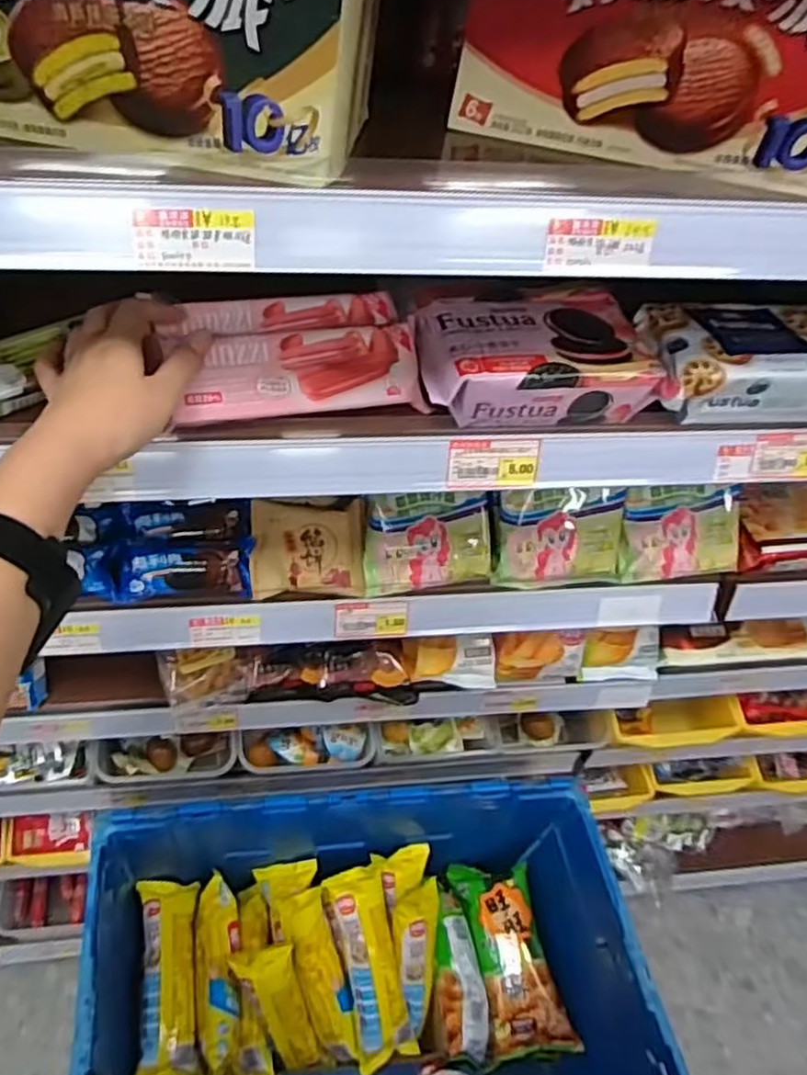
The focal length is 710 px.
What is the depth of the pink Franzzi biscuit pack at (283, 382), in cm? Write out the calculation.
Endpoints: (180, 401), (420, 380)
True span ≈ 17.7 cm
Span in pixels = √((420 - 180)² + (401 - 380)²) = 241 px
Distance = focal length · true span / span in pixels = 710 · 17.7 / 241 = 52.1 cm
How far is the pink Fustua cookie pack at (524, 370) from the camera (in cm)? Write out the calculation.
Endpoints: (420, 375), (661, 362)
True span ≈ 18.4 cm
Span in pixels = √((661 - 420)² + (375 - 362)²) = 241 px
Distance = focal length · true span / span in pixels = 710 · 18.4 / 241 = 54.2 cm
